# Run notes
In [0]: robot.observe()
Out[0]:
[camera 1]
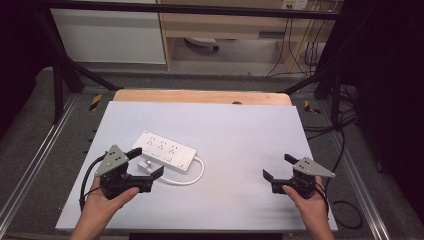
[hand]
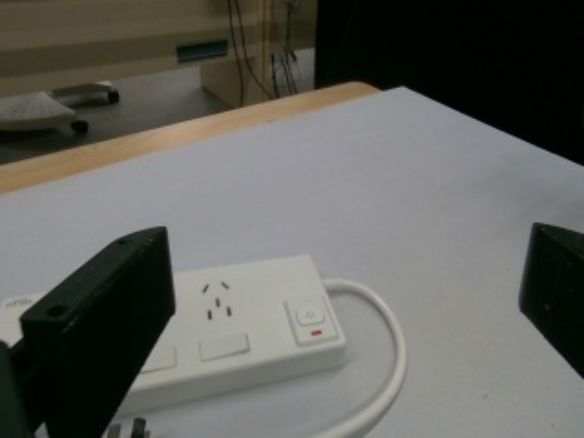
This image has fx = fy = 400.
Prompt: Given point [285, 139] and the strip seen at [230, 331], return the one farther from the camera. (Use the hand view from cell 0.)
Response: point [285, 139]

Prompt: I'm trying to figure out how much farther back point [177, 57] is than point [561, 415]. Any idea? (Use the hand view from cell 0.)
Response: 1187 mm

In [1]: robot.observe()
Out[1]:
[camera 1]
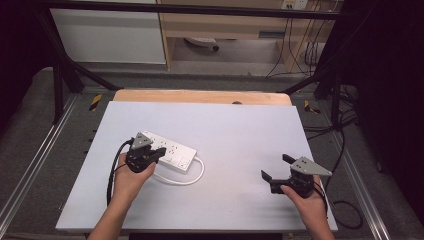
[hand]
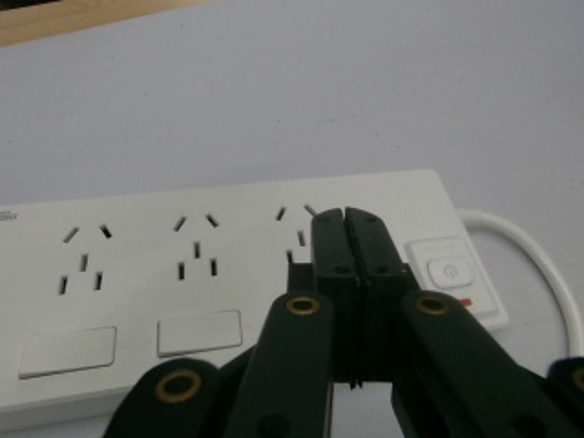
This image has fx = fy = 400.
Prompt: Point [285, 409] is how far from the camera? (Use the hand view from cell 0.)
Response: 242 mm

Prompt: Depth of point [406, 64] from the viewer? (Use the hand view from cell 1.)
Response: 298 mm

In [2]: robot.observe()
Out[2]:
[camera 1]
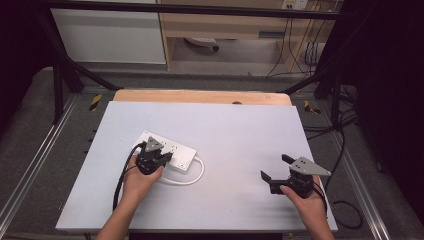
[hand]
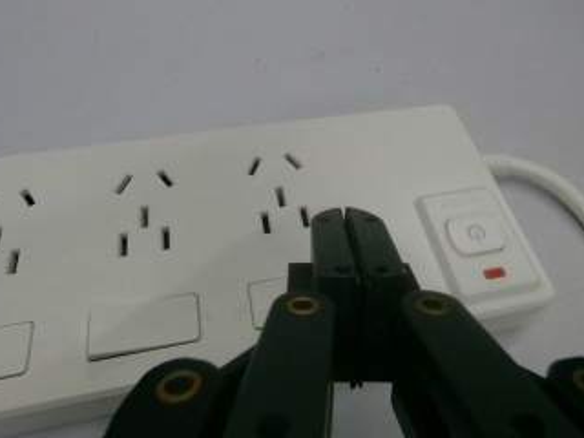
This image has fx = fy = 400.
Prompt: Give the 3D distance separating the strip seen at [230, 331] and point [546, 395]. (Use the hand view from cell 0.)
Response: 213 mm

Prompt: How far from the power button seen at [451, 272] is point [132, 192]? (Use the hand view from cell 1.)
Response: 162 mm

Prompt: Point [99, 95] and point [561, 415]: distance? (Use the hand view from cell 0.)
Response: 2056 mm

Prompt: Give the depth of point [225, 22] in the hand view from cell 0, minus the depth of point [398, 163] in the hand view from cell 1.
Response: 1224 mm

